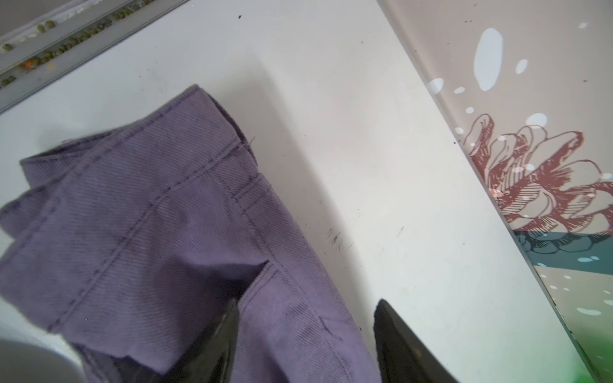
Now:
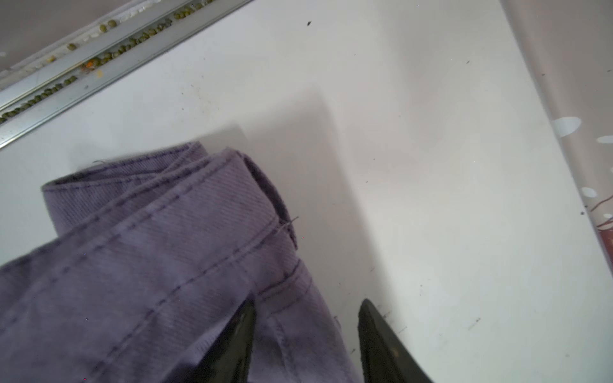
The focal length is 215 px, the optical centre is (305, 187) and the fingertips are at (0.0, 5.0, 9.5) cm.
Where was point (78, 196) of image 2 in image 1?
[57, 166]
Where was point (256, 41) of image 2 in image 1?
[198, 31]
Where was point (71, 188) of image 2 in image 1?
[50, 159]
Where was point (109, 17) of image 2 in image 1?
[47, 18]
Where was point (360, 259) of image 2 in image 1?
[311, 196]
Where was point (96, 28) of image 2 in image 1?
[33, 29]
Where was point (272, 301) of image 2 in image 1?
[243, 199]
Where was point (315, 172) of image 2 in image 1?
[265, 131]
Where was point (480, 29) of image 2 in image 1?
[366, 21]
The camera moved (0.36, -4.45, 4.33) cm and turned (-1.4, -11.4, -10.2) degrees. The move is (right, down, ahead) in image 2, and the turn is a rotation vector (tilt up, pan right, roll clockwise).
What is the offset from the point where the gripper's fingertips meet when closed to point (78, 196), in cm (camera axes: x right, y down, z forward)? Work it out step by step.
Same point in image 1: (57, 166)
Lens distortion: small
With the camera's turn undone = (57, 166) rotated by (1.4, 11.4, 10.2) degrees = (144, 132)
Shift in x = 144 - 78 = 66 px
Pixels from centre = 144 - 305 = -161 px
Depth = (focal length × move right - pixels from centre × move ahead) / shift = (215 × 0.36 - (-161) × 4.33) / 66 = (77.4 - (-697.13)) / 66 = 774.53 / 66 = 11.7 cm
Right of the camera = (x - centre x) × depth / focal length = (78 - 305) × 11.7 / 215 = -12.4 cm
Down from the camera = (y - centre y) × depth / focal length = (196 - 187) × 11.7 / 215 = 0.5 cm
From the fingertips = (right, down, depth) - fingertips = (-12.4, 0.5, 11.7) - (0.0, 5.0, 9.5) = (-12.4, -4.5, 2.2) cm
Between the fingers? no
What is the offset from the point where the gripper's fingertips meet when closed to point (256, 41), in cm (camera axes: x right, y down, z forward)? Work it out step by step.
Same point in image 1: (198, 31)
Lens distortion: small, but non-square pixels can throw off triangulation
Depth ≈ 14.4 cm
Right of the camera ≈ -3.2 cm
Down from the camera ≈ -9.1 cm
From the fingertips = (right, down, depth) - fingertips = (-3.2, -9.1, 14.4) - (0.0, 5.0, 9.5) = (-3.2, -14.1, 4.9) cm
Between the fingers? no
